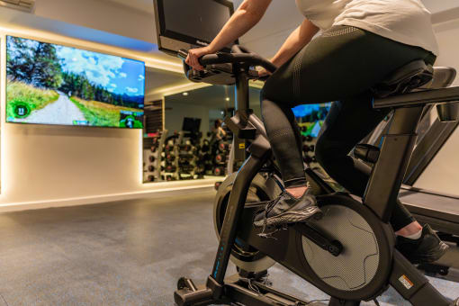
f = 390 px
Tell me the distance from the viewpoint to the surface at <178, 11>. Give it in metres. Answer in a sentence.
Its depth is about 2.37 meters.
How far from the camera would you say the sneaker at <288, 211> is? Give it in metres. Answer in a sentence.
It's about 1.47 meters away.
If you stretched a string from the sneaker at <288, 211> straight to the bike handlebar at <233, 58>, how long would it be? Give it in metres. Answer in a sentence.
It's about 0.75 meters.
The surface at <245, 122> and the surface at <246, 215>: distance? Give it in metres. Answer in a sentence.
It comes to 0.44 meters.
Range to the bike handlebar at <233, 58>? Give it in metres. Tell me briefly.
1.79 meters from the camera.
